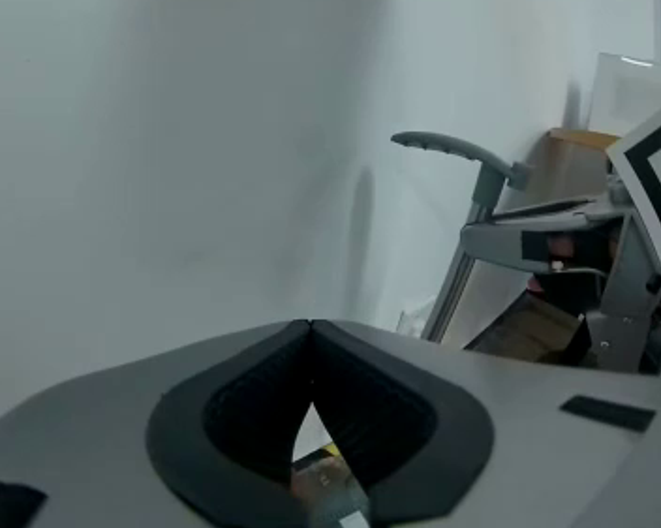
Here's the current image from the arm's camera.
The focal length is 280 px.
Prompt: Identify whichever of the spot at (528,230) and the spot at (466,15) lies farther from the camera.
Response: Of the pair the spot at (528,230) and the spot at (466,15), the one farther out is the spot at (466,15).

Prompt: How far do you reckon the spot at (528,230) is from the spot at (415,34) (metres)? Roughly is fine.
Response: The segment joining the spot at (528,230) and the spot at (415,34) has a length of 0.23 metres.

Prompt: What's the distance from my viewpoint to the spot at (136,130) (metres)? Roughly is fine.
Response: The estimated depth of the spot at (136,130) from the camera is 0.14 metres.

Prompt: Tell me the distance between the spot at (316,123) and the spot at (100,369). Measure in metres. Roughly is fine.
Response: The estimated distance from the spot at (100,369) to the spot at (316,123) is 0.29 metres.

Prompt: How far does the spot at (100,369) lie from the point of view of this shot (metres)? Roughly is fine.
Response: From the viewpoint of this photo, the spot at (100,369) is 0.21 metres away.

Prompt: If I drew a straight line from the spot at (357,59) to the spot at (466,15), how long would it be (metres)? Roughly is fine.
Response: The spot at (357,59) and the spot at (466,15) sit about 0.21 metres from each other.

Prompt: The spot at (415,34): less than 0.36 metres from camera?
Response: yes

